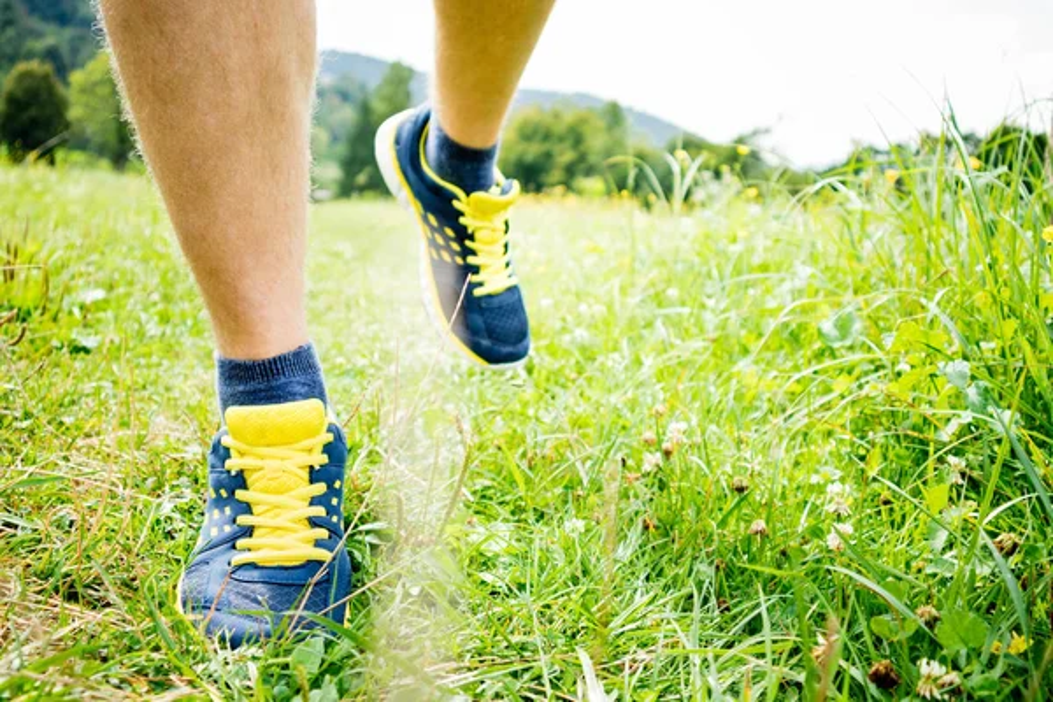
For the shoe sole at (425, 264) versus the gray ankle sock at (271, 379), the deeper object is the shoe sole.
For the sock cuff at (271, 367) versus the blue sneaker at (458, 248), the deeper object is the blue sneaker.
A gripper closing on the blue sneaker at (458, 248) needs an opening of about 85 millimetres.
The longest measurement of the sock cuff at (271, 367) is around 66 millimetres.
